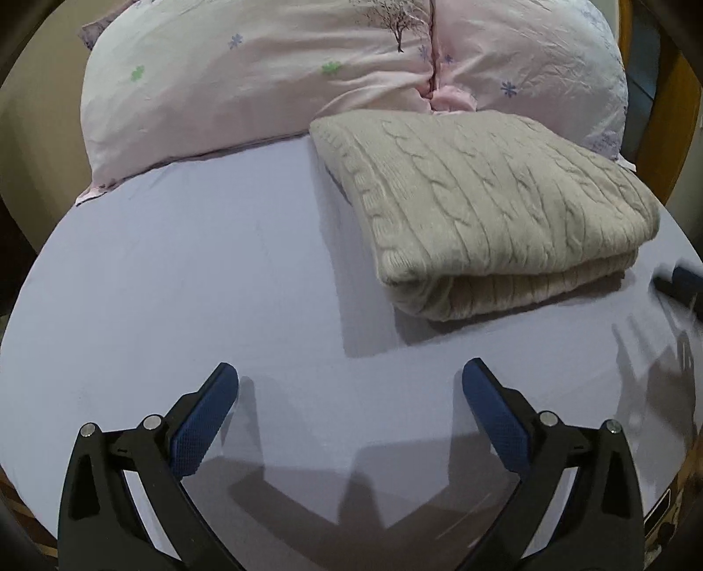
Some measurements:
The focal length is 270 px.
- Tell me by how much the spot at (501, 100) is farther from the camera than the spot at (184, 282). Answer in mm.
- Just about 110 millimetres.
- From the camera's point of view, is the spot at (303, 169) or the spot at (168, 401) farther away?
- The spot at (303, 169) is further away.
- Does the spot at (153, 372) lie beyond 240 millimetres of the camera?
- no
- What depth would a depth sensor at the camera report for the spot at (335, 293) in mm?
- Maybe 149 millimetres.
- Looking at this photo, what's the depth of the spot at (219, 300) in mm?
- I'd say 146 millimetres.
